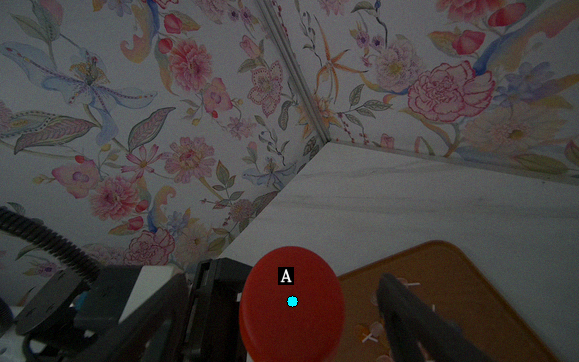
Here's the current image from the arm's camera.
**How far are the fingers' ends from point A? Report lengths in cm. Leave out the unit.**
2.9

